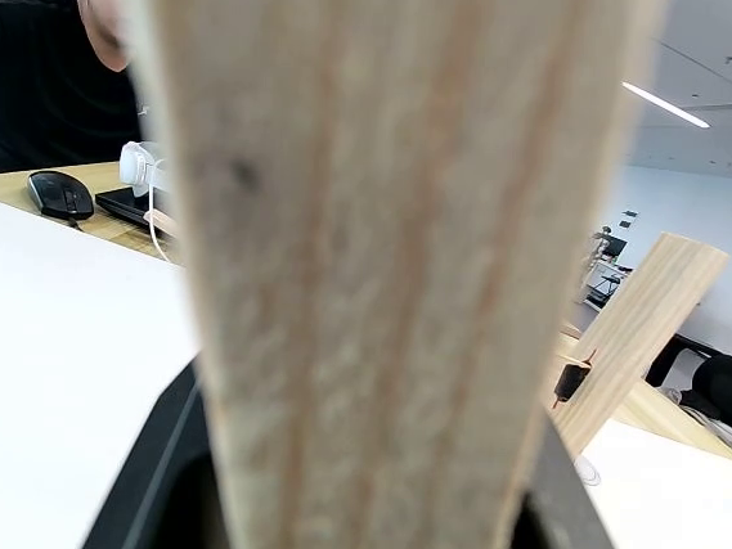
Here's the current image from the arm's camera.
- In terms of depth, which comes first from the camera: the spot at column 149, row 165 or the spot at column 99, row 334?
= spot at column 99, row 334
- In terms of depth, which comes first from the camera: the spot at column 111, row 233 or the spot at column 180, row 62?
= spot at column 180, row 62
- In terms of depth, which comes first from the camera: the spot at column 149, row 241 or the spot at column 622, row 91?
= spot at column 622, row 91
